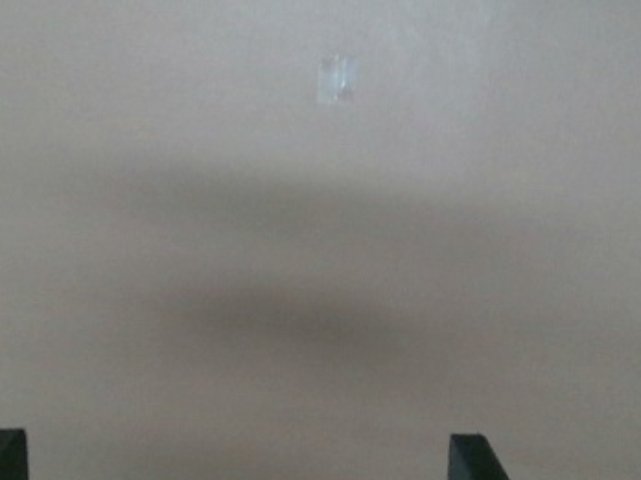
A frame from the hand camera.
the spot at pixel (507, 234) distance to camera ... 469 millimetres
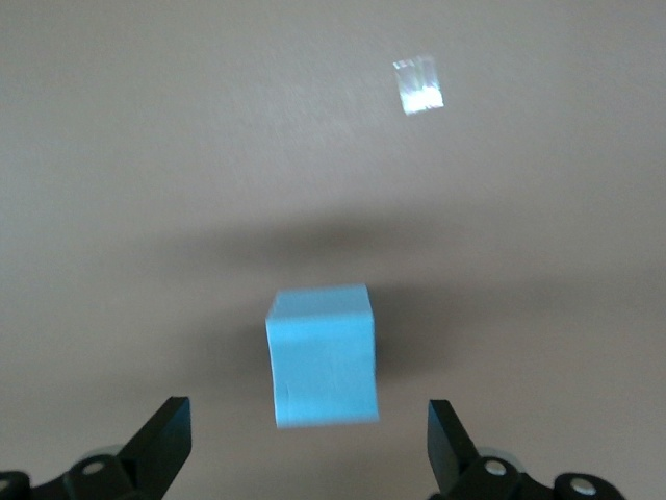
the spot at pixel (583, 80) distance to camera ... 243 millimetres
